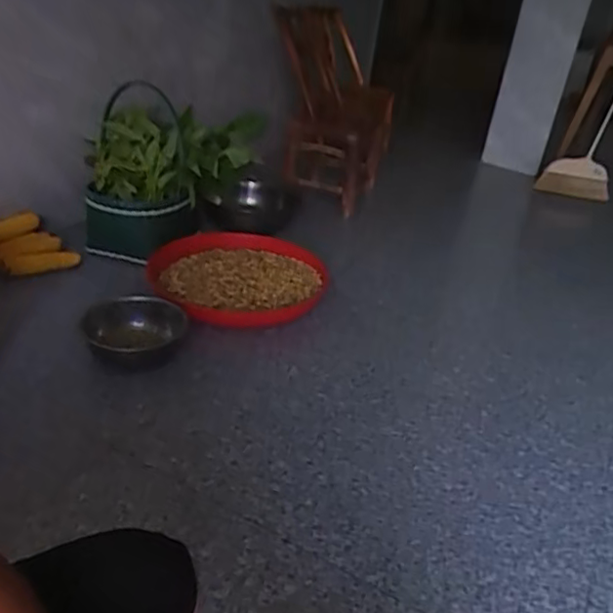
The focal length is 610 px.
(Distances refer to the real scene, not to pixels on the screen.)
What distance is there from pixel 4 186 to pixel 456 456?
1180mm

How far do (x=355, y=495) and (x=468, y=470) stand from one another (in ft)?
0.713

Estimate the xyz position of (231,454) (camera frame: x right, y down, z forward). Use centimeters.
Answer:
(-12.9, 25.5, 105.9)

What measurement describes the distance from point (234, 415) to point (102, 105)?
33.09 inches

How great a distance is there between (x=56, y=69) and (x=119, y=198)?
309 mm

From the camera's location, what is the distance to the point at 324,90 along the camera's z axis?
1785mm

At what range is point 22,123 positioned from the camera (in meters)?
1.404

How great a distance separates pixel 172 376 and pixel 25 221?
62.5 centimetres

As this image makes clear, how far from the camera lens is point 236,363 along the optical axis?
49.98 inches

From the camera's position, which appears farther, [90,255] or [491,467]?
[90,255]

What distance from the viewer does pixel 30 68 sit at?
1323 mm

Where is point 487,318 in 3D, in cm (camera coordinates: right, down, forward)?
(45.8, 3.1, 155.4)

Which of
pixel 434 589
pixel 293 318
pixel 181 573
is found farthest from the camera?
pixel 293 318

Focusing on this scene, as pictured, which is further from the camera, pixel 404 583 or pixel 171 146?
pixel 171 146

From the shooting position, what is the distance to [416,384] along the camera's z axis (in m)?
1.278

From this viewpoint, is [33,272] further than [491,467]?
Yes

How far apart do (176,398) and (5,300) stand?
465 millimetres

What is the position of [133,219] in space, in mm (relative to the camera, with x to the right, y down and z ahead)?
(-412, -208, 1461)

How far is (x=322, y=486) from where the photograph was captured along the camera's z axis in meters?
1.022

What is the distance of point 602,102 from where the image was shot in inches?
96.84

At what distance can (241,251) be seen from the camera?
1.591 meters

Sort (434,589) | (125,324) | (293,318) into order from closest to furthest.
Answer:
(434,589)
(125,324)
(293,318)

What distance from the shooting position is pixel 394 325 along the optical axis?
1.524 m
